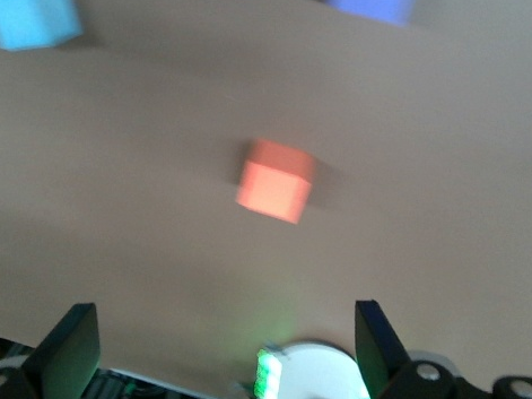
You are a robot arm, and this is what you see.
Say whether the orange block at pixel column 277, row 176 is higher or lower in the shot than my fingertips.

Higher

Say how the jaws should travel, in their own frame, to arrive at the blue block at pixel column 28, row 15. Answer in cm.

Left 22 cm; up 16 cm; forward 30 cm

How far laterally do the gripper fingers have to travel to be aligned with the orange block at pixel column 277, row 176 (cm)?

Right 4 cm

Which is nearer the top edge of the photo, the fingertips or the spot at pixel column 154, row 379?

The fingertips

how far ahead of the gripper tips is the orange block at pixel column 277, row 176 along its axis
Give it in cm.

32 cm

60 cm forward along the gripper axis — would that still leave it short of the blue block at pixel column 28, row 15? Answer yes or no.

No

